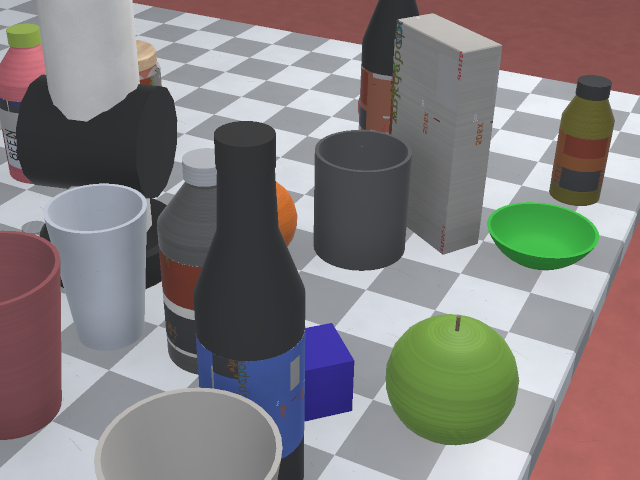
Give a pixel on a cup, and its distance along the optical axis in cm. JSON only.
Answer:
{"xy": [102, 261], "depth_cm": 61.8}

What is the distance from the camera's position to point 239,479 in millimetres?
496

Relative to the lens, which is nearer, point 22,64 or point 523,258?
point 523,258

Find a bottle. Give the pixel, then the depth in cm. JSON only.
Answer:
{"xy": [253, 292], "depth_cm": 46.2}

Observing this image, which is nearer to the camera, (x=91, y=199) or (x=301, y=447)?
(x=301, y=447)

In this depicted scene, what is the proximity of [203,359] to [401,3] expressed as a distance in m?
0.44

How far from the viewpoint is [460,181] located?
754 millimetres

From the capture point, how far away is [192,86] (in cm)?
110.4

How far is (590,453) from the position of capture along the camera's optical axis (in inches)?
57.23

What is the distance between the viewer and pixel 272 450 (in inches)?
18.06

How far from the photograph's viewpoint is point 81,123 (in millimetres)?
669

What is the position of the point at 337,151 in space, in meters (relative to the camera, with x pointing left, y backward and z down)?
(-0.015, -0.783, -0.076)

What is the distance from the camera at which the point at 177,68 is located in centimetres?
115.5

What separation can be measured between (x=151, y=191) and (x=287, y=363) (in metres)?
0.26

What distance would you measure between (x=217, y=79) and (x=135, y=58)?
1.480 ft

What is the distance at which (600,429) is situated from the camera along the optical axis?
150.1cm

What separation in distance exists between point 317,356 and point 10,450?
0.20 m

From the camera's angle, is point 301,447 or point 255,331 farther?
point 301,447

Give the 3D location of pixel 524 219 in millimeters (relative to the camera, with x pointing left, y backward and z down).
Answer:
(-181, -810, -18)
